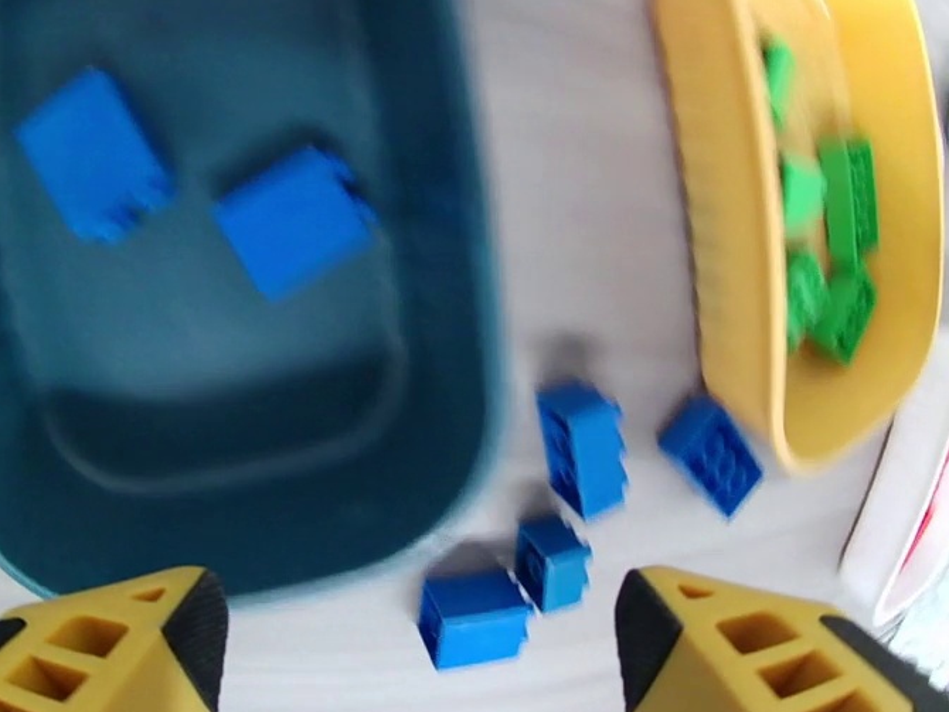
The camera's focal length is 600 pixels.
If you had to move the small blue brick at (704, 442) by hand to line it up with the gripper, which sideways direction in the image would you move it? left
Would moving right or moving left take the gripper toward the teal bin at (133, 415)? left
